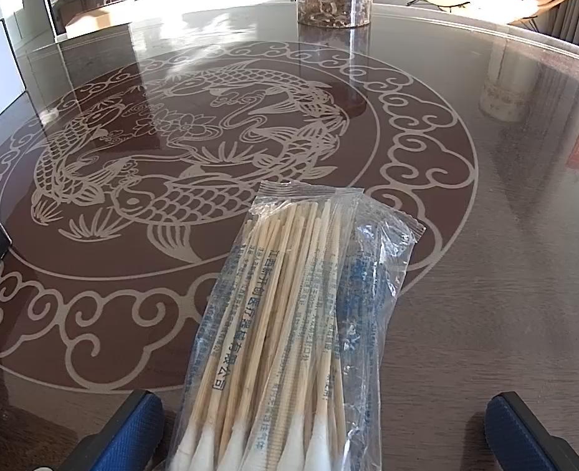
nearer the camera, the spot at pixel (490,379) or the spot at pixel (538,106) - The spot at pixel (490,379)
distant one of the spot at pixel (395,460), the spot at pixel (148,106) - The spot at pixel (148,106)
the spot at pixel (483,163) depth value - 19.0 centimeters
direct distance the spot at pixel (483,163)–the spot at pixel (148,106) - 22.8 centimeters
